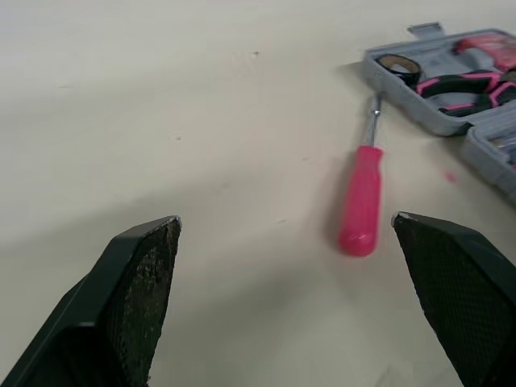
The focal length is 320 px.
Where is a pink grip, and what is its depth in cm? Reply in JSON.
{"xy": [359, 231], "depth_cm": 16.4}
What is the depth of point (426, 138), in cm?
24.3
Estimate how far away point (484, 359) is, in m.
0.064
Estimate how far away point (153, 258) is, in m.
0.078
